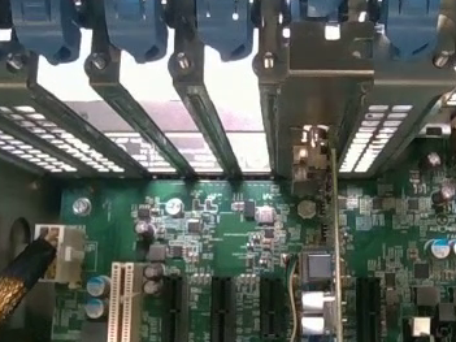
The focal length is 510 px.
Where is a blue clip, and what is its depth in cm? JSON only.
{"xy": [44, 12], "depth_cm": 11.0}
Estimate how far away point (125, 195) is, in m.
0.23
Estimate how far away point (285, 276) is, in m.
0.22
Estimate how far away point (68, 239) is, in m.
0.21
